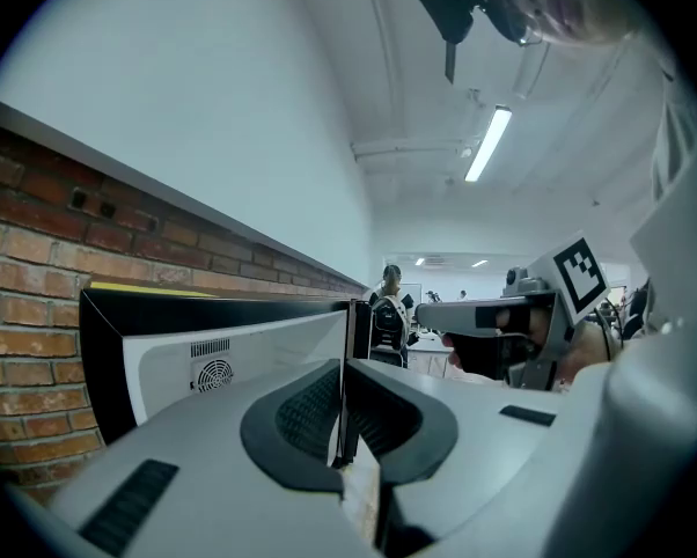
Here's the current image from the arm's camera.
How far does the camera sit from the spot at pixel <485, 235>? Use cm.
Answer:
The spot at pixel <485, 235> sits about 264.1cm away.
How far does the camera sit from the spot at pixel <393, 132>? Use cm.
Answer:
The spot at pixel <393, 132> sits about 165.5cm away.
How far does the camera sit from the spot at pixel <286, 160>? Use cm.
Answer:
The spot at pixel <286, 160> sits about 59.4cm away.
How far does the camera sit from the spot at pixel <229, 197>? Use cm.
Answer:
The spot at pixel <229, 197> sits about 37.8cm away.
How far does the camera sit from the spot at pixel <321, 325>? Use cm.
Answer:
The spot at pixel <321, 325> sits about 39.2cm away.
